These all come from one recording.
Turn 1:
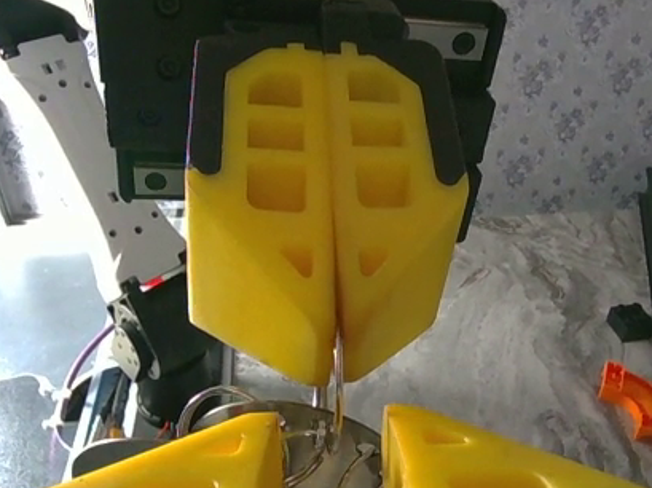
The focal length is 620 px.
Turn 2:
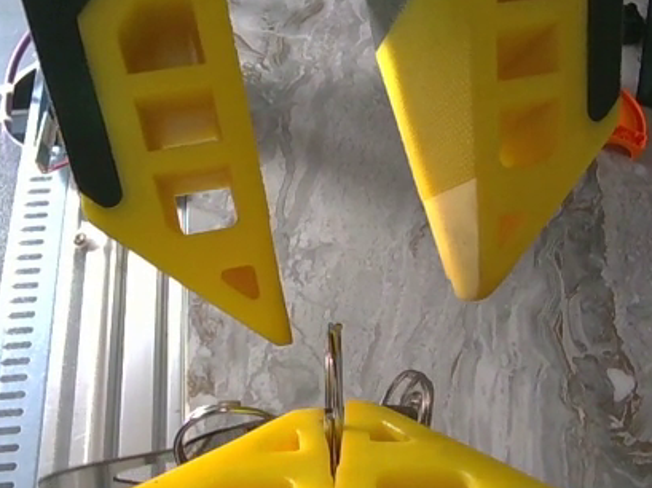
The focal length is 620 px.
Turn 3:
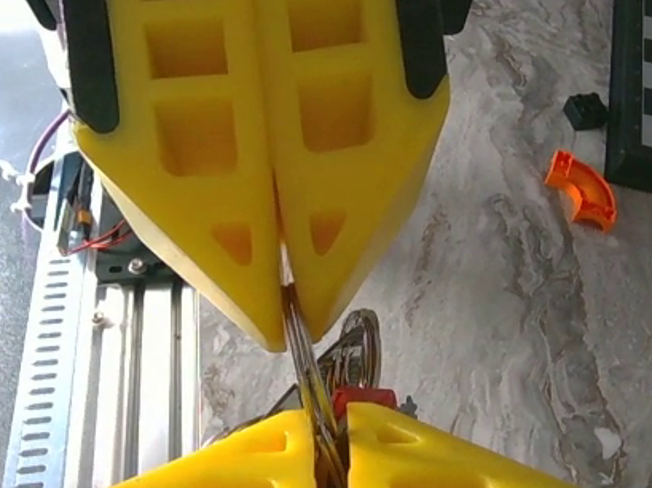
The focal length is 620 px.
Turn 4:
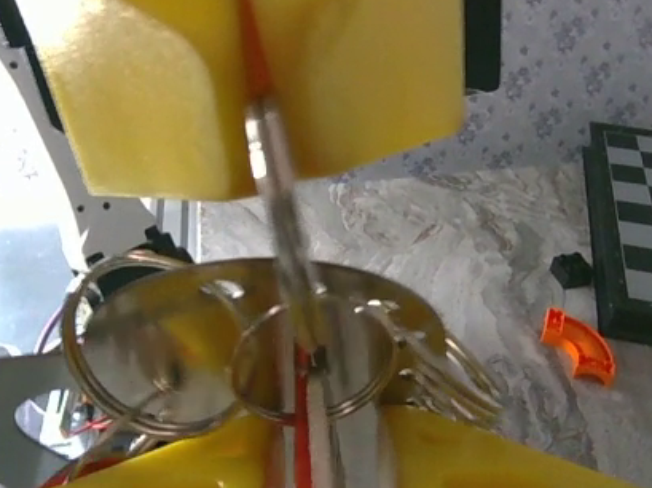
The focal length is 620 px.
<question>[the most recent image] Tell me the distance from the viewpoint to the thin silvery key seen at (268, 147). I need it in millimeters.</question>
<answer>Around 51 mm.</answer>
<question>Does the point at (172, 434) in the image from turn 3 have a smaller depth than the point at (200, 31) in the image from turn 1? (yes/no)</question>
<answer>No.</answer>
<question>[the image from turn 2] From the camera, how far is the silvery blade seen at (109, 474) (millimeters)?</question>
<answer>Around 393 mm.</answer>
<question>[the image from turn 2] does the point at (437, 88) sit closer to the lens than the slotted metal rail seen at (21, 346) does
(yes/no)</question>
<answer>Yes.</answer>
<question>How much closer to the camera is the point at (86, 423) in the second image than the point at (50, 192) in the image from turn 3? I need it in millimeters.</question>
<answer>150 mm.</answer>
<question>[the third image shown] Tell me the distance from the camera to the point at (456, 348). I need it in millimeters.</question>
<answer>Around 491 mm.</answer>
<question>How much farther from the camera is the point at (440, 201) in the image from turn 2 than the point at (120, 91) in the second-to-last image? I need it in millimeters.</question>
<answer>36 mm.</answer>
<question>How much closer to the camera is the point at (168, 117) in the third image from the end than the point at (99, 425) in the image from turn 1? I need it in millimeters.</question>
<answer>433 mm.</answer>
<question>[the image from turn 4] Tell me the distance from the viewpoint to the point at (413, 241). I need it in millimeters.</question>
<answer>Around 716 mm.</answer>
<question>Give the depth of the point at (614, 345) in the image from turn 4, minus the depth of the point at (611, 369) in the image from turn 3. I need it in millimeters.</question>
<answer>113 mm.</answer>
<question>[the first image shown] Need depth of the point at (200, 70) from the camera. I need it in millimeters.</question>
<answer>Around 119 mm.</answer>
